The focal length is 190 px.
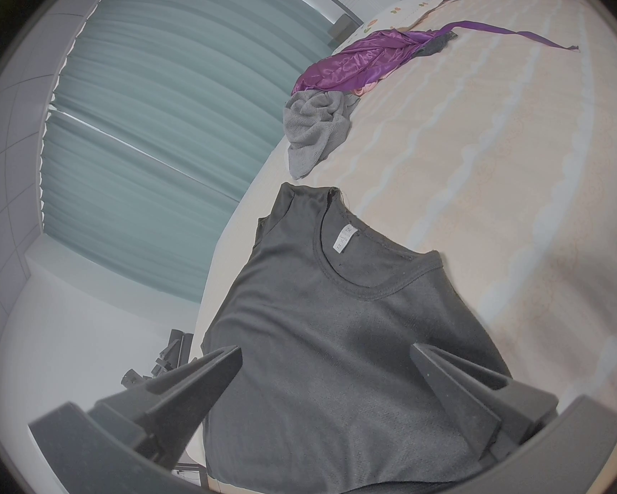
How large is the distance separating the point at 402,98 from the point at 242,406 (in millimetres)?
539

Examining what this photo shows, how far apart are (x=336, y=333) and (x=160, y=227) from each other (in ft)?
7.054

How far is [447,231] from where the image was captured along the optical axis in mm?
114

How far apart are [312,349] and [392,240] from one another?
12.9cm

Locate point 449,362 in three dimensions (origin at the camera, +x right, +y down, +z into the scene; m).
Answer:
(0.058, 0.048, 0.056)

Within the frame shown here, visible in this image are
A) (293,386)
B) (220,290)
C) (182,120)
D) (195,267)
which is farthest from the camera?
(195,267)

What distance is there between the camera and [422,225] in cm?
13.4

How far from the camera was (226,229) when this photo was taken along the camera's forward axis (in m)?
1.309

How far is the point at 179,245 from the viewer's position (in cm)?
180.0

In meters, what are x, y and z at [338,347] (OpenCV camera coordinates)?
(0.025, 0.086, 0.146)

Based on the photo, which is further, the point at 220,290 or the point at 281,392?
the point at 220,290

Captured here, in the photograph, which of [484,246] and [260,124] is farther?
[260,124]

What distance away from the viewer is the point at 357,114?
1.103 feet

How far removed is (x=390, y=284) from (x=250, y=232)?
0.525 m

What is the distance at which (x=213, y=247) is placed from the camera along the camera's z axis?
1908 millimetres

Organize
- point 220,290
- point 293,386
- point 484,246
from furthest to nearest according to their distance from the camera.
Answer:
point 220,290 > point 293,386 > point 484,246

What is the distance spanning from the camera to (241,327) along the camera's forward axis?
32.2cm

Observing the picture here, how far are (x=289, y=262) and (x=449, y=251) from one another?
0.211 m

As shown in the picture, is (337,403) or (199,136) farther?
(199,136)

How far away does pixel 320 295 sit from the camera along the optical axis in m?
0.193

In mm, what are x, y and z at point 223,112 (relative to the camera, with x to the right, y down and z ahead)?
(-669, -1030, 1191)

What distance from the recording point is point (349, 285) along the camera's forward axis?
0.167 meters

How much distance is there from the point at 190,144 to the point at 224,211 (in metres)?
0.672
